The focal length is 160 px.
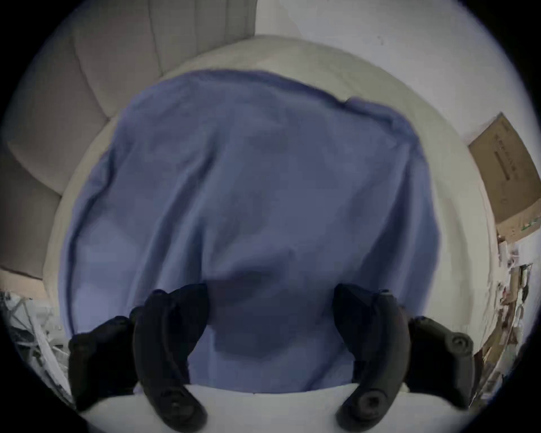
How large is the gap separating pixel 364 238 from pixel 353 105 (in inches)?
6.91

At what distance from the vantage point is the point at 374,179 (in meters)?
0.12

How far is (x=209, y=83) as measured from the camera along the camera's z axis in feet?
0.53

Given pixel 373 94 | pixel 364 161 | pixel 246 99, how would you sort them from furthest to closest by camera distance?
pixel 373 94 > pixel 246 99 > pixel 364 161

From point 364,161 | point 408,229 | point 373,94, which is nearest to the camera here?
point 408,229

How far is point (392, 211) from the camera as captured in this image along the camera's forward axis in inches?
4.55

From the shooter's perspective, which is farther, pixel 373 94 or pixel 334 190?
pixel 373 94

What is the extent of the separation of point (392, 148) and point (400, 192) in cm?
6.3

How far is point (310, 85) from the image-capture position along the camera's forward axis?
6.83 inches

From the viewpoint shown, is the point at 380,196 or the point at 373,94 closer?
the point at 380,196

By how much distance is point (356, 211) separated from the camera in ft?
0.38

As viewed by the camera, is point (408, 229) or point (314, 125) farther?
point (314, 125)

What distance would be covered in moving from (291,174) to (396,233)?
104 mm

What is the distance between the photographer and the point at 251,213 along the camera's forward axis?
0.11m

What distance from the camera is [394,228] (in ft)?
0.37

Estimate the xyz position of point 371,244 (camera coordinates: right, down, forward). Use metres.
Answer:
(0.078, 0.021, 0.107)

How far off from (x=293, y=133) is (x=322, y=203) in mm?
74

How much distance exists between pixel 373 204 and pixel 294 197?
0.07 m

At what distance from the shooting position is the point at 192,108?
145 mm

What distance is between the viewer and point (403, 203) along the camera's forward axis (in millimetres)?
116

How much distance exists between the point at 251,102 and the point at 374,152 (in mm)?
145

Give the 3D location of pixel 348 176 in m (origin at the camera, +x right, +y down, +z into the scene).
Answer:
(0.067, -0.035, 0.124)

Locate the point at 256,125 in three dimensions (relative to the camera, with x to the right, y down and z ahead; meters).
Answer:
(-0.014, -0.087, 0.136)
